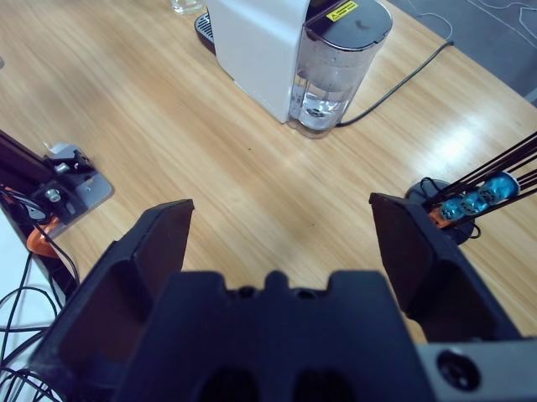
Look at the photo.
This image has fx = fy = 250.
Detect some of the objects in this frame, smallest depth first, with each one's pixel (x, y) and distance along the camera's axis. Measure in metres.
1. blue coffee capsule: [502, 186], 0.256 m
2. blue coffee capsule: [471, 204], 0.289 m
3. white coffee machine: [304, 62], 0.304 m
4. blue coffee capsule: [450, 210], 0.323 m

